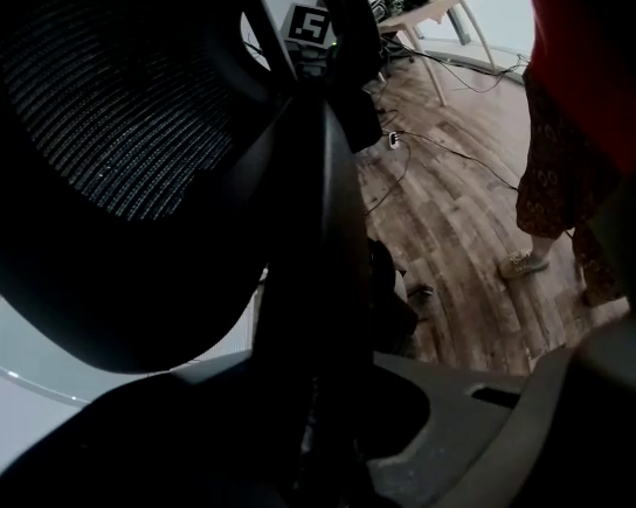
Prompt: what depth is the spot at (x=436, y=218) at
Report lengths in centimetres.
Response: Roughly 90.9 cm.

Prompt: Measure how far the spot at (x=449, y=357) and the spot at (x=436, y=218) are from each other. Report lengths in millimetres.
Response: Roughly 719 mm.

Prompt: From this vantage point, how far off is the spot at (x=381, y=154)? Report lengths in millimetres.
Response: Roughly 1351 mm.

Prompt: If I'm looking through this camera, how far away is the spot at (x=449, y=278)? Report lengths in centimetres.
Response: Roughly 77.2 cm.

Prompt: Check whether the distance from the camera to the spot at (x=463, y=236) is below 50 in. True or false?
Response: True.

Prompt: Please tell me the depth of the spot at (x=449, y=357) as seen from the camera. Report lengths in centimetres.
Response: Roughly 63.5 cm.

